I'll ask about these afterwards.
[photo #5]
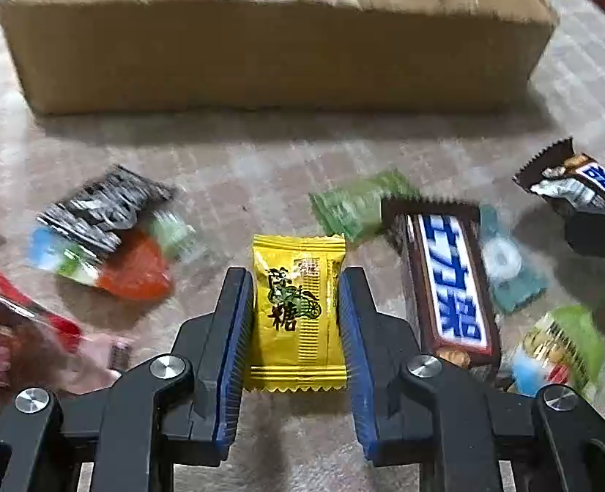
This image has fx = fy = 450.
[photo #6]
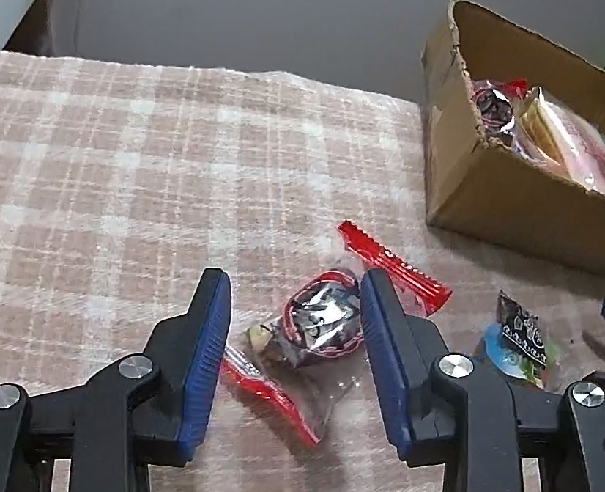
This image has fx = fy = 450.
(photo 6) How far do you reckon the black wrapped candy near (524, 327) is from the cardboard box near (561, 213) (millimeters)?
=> The direct distance between the black wrapped candy near (524, 327) and the cardboard box near (561, 213) works out to 63mm.
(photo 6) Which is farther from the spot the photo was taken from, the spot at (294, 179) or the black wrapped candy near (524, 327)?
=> As for the spot at (294, 179) and the black wrapped candy near (524, 327), the farther away is the spot at (294, 179).
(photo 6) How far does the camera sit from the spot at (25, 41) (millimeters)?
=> From where the picture was taken, the spot at (25, 41) is about 552mm away.
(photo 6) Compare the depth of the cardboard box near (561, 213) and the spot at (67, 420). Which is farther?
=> From the camera's viewpoint, the farther of the cardboard box near (561, 213) and the spot at (67, 420) is the cardboard box near (561, 213).
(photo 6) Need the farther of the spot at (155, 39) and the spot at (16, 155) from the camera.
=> Of the spot at (155, 39) and the spot at (16, 155), the one sitting further away is the spot at (155, 39).
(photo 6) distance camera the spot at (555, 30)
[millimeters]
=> The spot at (555, 30) lies at roughly 709mm from the camera.
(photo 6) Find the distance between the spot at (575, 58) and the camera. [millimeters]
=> The spot at (575, 58) lies at roughly 294mm from the camera.
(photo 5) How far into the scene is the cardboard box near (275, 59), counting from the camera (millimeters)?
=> The cardboard box near (275, 59) lies at roughly 167mm from the camera.
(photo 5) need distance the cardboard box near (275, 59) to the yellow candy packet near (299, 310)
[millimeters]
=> The yellow candy packet near (299, 310) lies at a distance from the cardboard box near (275, 59) of about 103mm.
